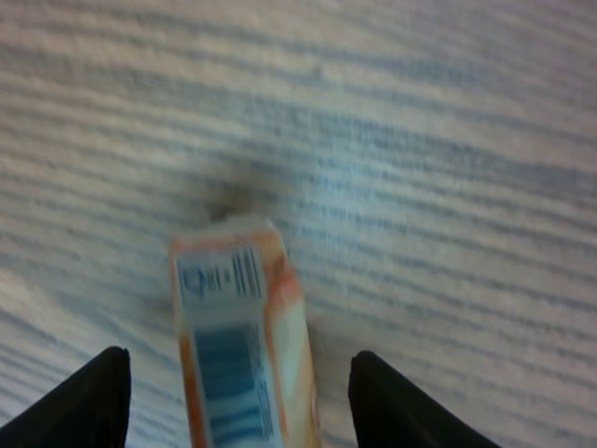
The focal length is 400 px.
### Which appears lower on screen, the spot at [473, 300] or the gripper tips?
the gripper tips

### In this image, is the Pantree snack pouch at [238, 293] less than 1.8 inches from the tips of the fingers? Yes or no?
yes

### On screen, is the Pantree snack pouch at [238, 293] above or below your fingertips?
above

